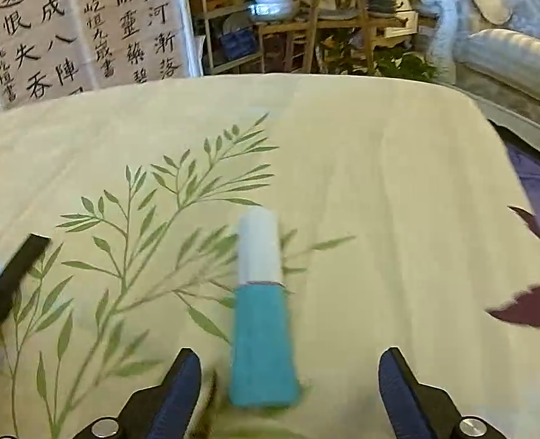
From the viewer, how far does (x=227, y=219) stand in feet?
0.636

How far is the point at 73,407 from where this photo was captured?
0.120 metres

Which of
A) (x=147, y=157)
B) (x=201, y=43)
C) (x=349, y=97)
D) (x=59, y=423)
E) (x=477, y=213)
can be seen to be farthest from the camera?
(x=201, y=43)

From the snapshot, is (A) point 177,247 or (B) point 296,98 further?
(B) point 296,98

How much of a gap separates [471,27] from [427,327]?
1.632m

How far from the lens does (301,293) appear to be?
0.503ft

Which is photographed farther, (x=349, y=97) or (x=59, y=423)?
(x=349, y=97)

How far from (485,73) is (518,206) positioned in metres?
1.480

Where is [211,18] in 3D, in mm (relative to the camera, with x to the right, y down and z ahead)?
(-240, -808, 1307)

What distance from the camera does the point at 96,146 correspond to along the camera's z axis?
281 millimetres

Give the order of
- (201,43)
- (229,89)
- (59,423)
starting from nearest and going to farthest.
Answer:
(59,423), (229,89), (201,43)

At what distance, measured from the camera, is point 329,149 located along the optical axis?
235 millimetres

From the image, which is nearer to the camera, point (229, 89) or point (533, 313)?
point (533, 313)

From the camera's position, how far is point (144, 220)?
0.657 ft

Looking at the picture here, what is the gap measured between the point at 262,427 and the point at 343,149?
0.578 feet

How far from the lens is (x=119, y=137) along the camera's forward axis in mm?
287

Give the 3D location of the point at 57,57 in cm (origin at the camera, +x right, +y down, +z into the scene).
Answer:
(-59.4, -47.1, 83.8)

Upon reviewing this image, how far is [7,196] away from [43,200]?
2.12 inches

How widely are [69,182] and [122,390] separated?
0.580 feet

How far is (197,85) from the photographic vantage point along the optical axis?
1.152ft

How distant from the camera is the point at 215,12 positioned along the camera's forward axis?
1261mm

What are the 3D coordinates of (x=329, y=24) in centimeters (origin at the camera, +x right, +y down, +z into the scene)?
(20.1, -71.3, 119.2)

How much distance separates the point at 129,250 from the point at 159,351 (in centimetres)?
6.5
